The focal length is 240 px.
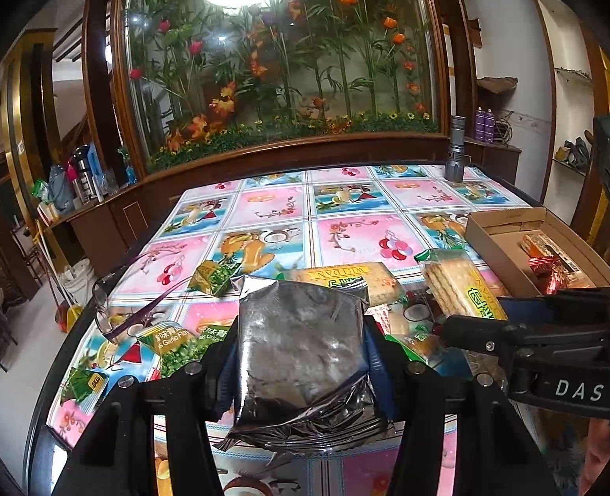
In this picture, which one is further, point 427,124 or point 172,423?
point 427,124

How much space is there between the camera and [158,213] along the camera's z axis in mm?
1232

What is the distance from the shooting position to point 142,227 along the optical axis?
1.217 meters

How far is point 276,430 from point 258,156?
48.40 inches

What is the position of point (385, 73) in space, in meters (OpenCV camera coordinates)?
(0.456, -0.999, 1.060)

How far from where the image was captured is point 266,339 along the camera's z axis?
0.093 meters

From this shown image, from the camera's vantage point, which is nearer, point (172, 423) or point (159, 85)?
point (172, 423)

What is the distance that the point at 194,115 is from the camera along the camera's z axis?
105.0cm

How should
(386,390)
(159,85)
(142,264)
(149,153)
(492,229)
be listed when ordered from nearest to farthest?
(386,390) < (492,229) < (142,264) < (159,85) < (149,153)

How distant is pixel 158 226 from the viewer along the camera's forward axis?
437mm

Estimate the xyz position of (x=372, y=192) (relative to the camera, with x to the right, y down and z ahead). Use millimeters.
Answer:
(126, -105, 434)

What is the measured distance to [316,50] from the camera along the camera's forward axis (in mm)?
959

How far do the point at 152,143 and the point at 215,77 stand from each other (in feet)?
1.724

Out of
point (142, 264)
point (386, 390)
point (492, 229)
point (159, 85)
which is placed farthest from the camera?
point (159, 85)

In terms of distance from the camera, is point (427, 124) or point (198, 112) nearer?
point (198, 112)

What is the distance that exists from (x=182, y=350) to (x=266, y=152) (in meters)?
1.137

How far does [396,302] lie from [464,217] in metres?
0.231

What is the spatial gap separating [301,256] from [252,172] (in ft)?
3.370

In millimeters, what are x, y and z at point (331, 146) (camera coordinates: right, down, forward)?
(136, -525, 1173)

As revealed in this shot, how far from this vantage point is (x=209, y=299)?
0.243m

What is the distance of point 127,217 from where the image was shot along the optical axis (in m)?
1.124

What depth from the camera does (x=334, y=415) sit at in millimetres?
76

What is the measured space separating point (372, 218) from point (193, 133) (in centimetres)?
116.9
